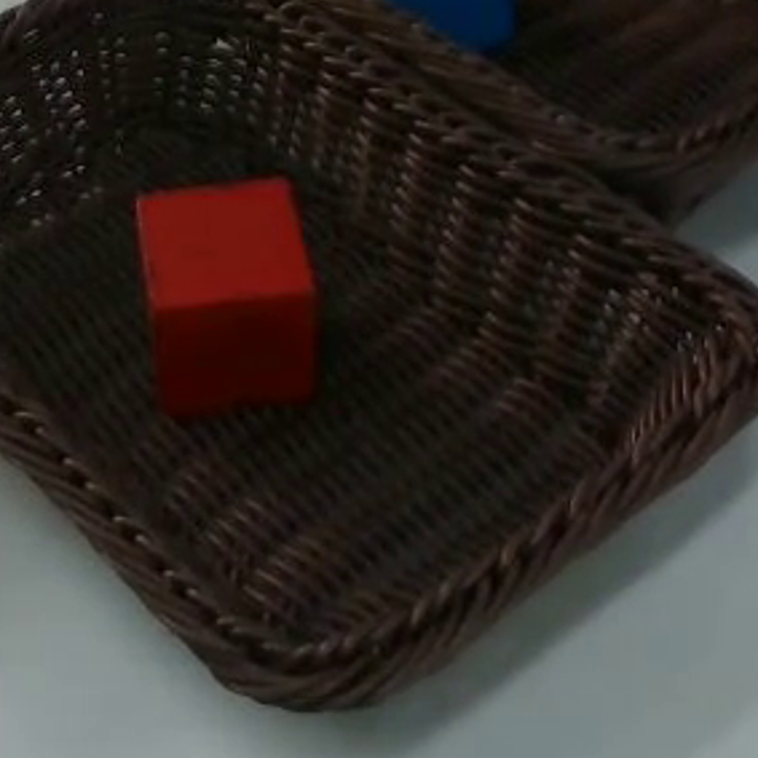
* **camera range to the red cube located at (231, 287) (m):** 0.482
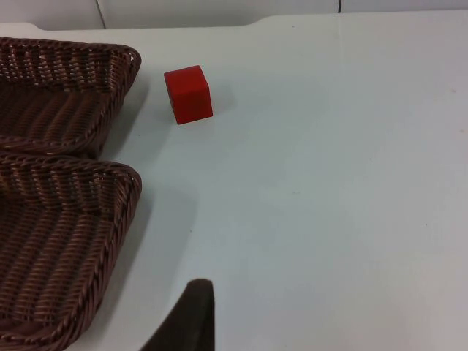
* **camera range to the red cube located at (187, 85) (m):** 0.556
